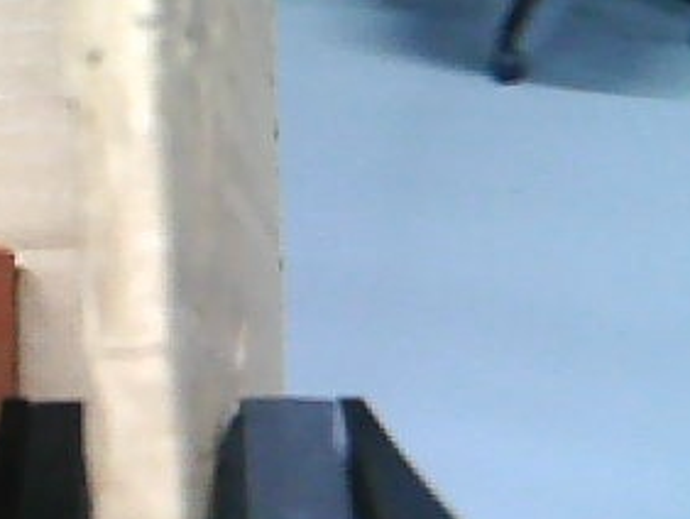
### What is the distance between the spot at pixel [25, 184] and the spot at pixel [505, 197], measured point to point? Use cm.
138.4 cm

### Quick one: the spot at pixel [25, 184] nearer the lens than the spot at pixel [473, 253]? Reply YES or NO.
YES

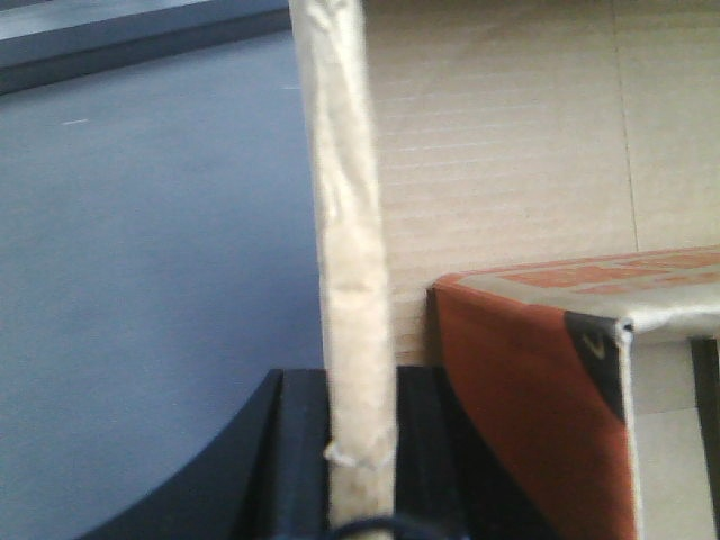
### What is the distance between the spot at pixel [376, 357] and the spot at pixel [262, 302], measured point to point? Use cm.
49.1 cm

### Quick one: the spot at pixel [422, 489] nearer the lens than the spot at pixel [600, 174]? Reply YES or NO.
YES

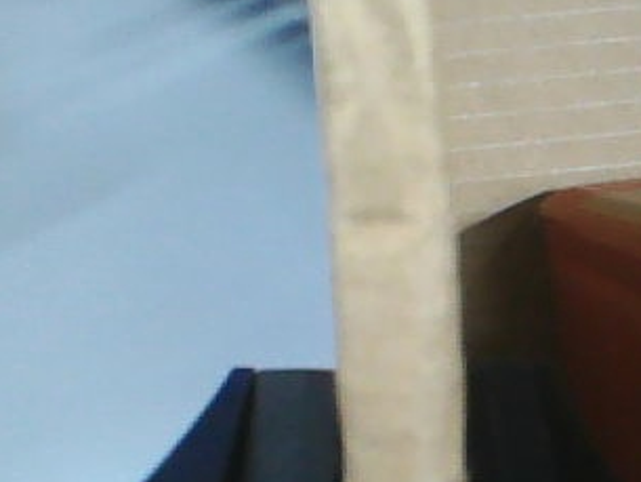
### What is the distance between the spot at pixel [127, 369] and the spot at pixel [34, 462], measured point to point? Use cm.
13.3 cm

### Quick one: the spot at pixel [299, 434] nearer the lens than the spot at pixel [127, 369]? Reply YES or NO.
YES

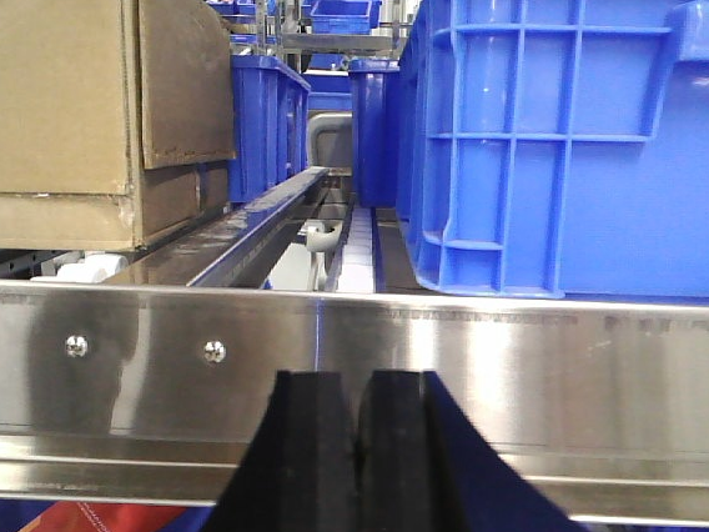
### What is the distance between the spot at pixel [131, 140] and the spot at pixel [572, 149], measured point to point? Use cm.
27.3 cm

### Quick one: the spot at pixel [131, 140] nearer the lens than the spot at pixel [278, 305]? Reply YES or NO.
NO

